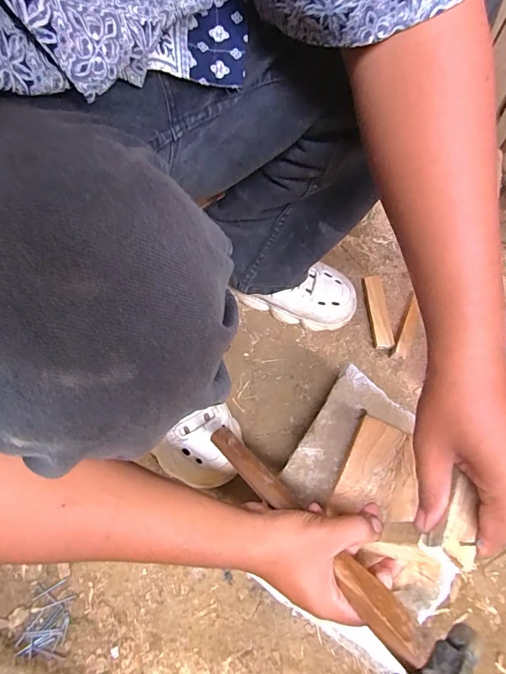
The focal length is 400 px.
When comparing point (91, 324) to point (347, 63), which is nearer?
point (91, 324)

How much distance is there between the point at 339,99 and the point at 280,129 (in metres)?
0.057

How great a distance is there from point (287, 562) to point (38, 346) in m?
0.282

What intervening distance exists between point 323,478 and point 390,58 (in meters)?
0.398

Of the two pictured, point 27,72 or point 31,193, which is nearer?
point 31,193

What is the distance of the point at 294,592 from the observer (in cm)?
32.1

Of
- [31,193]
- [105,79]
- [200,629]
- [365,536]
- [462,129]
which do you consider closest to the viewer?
[31,193]

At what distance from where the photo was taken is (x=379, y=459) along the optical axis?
17.25 inches

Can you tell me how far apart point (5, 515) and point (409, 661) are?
30.4 centimetres

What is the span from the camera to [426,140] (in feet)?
0.803

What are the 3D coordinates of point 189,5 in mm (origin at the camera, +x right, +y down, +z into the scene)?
(-39, -206, 243)

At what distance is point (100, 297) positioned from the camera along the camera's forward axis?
12.2 centimetres

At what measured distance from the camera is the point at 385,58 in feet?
0.799

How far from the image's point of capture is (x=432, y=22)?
0.224 m

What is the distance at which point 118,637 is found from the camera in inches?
18.13

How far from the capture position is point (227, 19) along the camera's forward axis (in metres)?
0.290

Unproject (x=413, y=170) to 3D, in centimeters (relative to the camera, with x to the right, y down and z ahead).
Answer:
(10.4, -10.9, 25.6)

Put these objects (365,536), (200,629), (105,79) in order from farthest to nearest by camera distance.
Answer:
(200,629), (365,536), (105,79)

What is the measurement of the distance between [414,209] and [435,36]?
96 millimetres

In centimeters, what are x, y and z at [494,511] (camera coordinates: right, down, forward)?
(15.5, 11.2, 25.5)

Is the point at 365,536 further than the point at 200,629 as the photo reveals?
No

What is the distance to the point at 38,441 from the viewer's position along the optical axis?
0.455ft

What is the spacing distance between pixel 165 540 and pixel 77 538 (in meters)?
0.061
